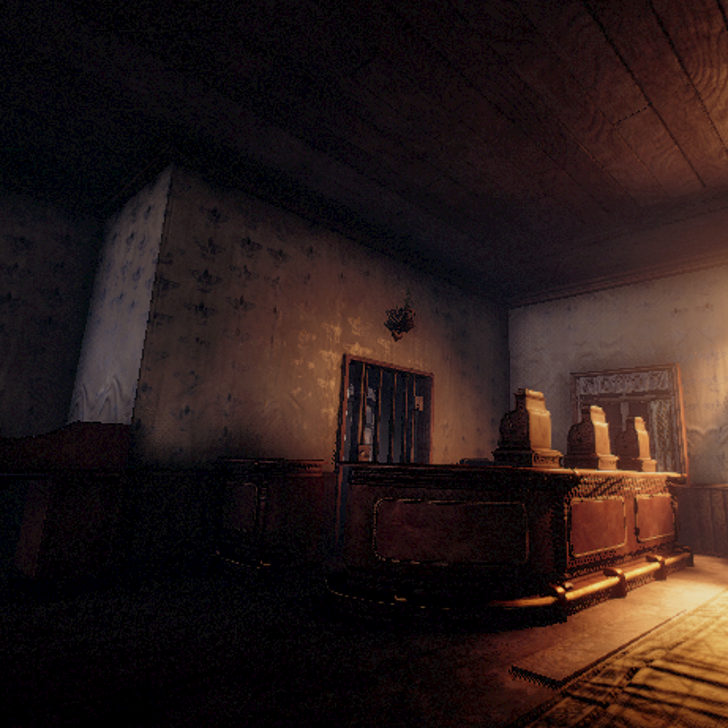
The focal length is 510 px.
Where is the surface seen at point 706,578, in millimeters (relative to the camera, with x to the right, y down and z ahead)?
(3343, 2083, 4695)

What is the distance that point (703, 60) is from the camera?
340cm

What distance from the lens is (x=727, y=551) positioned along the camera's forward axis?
5.87 meters

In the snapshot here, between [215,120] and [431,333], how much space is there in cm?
399

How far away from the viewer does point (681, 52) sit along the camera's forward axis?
336 cm

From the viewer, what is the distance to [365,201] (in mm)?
5861

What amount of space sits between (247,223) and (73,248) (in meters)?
2.26

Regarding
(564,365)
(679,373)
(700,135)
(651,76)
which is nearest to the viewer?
(651,76)

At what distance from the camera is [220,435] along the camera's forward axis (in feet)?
16.6

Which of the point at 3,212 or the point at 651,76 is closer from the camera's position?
the point at 651,76

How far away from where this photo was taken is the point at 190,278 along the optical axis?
5.01 metres

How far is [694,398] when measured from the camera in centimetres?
641

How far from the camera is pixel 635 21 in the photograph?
3.16m

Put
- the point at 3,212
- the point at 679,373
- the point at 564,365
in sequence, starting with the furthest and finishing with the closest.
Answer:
the point at 564,365 → the point at 679,373 → the point at 3,212

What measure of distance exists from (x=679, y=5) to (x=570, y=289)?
5243 mm

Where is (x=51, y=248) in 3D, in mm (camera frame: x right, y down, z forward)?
(-3506, -1327, 6067)

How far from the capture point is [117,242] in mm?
5903

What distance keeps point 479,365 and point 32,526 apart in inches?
237

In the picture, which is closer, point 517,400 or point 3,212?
point 517,400

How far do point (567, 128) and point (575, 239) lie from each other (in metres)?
2.36

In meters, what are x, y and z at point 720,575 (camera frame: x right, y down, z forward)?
(3.61, 2.13, 4.85)

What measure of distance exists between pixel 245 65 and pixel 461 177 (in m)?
2.35

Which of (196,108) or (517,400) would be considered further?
(196,108)
